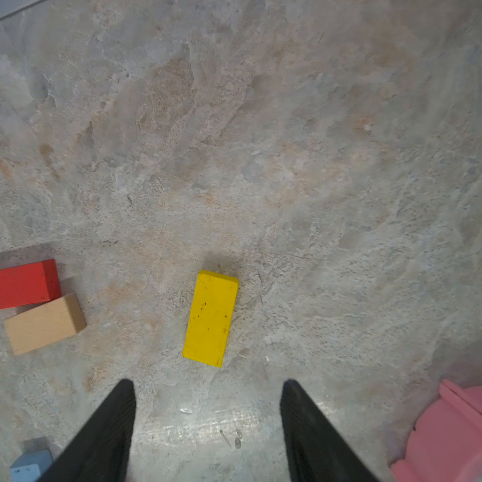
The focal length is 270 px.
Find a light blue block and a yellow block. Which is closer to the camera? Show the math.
Light blue block: at (35, 459), depth ≈ 22.9 cm
Yellow block: at (215, 295), depth ≈ 19.4 cm
Depths: 19.4 < 22.9
Closer: yellow block
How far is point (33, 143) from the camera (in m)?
0.222
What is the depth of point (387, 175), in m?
0.188
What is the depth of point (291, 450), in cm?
8.5
